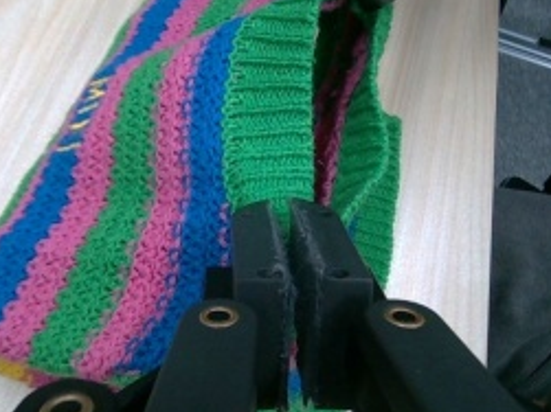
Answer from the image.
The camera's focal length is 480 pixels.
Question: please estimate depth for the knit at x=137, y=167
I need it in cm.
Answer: The depth is 13.7 cm.

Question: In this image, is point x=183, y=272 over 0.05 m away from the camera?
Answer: yes

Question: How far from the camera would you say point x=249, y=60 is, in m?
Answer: It's 0.117 m away.

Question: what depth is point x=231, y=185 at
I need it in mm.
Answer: The camera is 114 mm from point x=231, y=185.

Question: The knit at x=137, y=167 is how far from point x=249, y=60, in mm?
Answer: The distance is about 46 mm.

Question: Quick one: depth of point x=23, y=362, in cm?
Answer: Somewhere near 12.4 cm.

